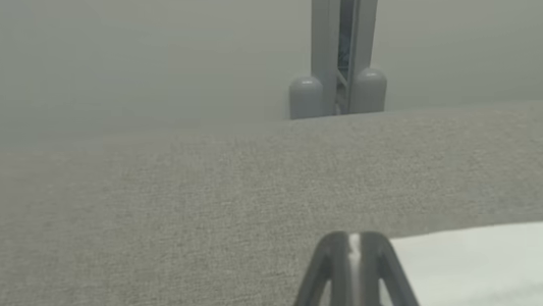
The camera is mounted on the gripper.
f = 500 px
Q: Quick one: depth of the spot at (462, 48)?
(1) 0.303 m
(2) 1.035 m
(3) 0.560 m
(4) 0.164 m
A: 3
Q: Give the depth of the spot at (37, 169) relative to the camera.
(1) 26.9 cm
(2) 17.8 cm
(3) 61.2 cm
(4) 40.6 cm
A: 1
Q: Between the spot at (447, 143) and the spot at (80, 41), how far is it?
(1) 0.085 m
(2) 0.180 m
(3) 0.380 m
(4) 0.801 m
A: 3
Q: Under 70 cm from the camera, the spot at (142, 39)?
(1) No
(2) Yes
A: 2
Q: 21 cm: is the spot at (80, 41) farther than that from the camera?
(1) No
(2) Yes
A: 2
